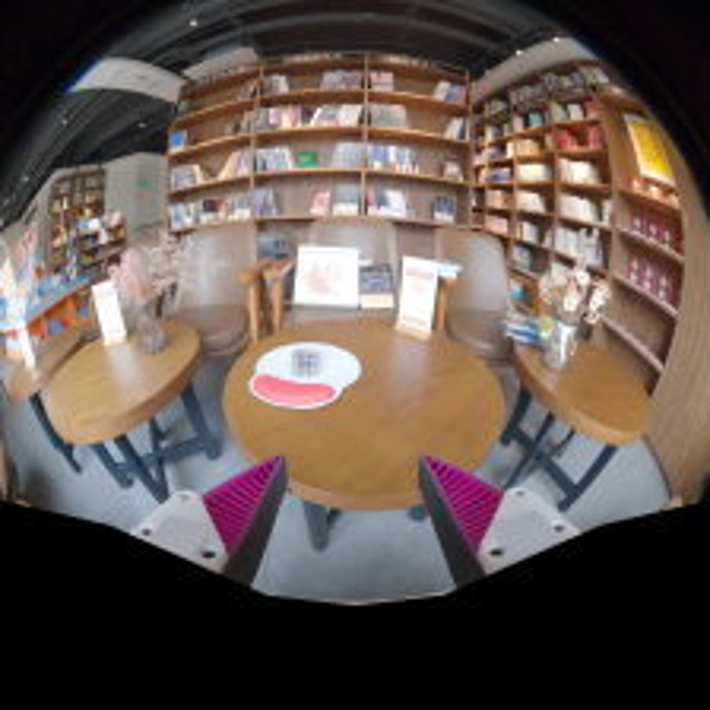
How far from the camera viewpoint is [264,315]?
1.486 m

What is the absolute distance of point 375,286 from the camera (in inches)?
49.93

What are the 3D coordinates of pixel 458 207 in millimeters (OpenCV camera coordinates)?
(934, -1330, 2146)

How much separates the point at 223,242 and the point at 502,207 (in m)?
3.356

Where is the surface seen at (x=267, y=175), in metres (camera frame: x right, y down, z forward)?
(-0.725, -1.476, 1.869)

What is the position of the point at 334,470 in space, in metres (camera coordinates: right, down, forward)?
(-0.031, 0.171, 0.381)

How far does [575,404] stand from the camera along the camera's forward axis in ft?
1.675

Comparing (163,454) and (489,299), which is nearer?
(163,454)

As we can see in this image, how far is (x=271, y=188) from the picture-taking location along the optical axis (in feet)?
6.212

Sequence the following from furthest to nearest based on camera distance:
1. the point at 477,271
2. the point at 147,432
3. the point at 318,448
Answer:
the point at 477,271, the point at 147,432, the point at 318,448

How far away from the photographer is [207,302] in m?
1.303

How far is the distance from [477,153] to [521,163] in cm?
125.9

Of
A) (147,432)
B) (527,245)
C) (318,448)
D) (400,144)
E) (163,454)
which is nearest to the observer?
(318,448)

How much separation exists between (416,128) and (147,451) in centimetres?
299.5

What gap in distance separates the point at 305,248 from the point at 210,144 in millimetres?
1597

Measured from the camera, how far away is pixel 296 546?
0.694m

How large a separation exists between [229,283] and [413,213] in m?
1.732

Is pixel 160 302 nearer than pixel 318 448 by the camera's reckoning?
No

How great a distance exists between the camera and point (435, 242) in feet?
4.271

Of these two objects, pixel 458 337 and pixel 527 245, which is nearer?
pixel 458 337

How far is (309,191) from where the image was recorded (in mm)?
2123

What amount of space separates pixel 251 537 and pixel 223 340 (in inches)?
40.39

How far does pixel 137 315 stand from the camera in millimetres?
568
